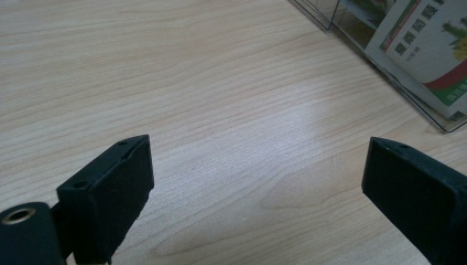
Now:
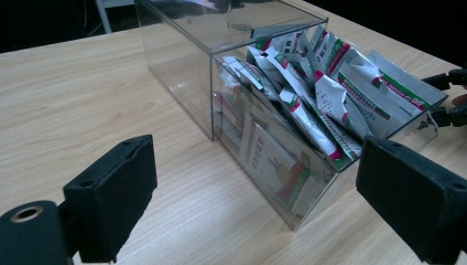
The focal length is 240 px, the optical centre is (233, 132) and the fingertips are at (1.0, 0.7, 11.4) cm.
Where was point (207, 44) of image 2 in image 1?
out of view
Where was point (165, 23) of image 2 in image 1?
out of view
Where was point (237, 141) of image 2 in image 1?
[372, 24]
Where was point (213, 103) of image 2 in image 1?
out of view
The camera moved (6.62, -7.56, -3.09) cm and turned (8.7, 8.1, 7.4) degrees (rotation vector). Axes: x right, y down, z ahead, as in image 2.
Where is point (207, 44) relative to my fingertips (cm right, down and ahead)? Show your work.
Match in image 1: out of view, so can't triangulate
Depth ≈ 21.0 cm
Right of the camera = (x - centre x) * depth / focal length = (207 - 233) * 21.0 / 240 = -2.3 cm
Down from the camera = (y - centre y) * depth / focal length = (44 - 132) * 21.0 / 240 = -7.7 cm
Offset = (right, down, depth) - fingertips = (-2.3, -7.7, 21.0) - (1.0, 0.7, 11.4) = (-3.3, -8.4, 9.6) cm
If I closed now, would that point be between the fingertips? no
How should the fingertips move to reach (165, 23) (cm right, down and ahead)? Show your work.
Match in image 1: out of view, so can't triangulate
Depth ≈ 24.9 cm
Right of the camera = (x - centre x) * depth / focal length = (165 - 233) * 24.9 / 240 = -7.1 cm
Down from the camera = (y - centre y) * depth / focal length = (23 - 132) * 24.9 / 240 = -11.3 cm
Offset = (right, down, depth) - fingertips = (-7.1, -11.3, 24.9) - (1.0, 0.7, 11.4) = (-8.1, -12.0, 13.5) cm
If I closed now, would that point be between the fingertips? no
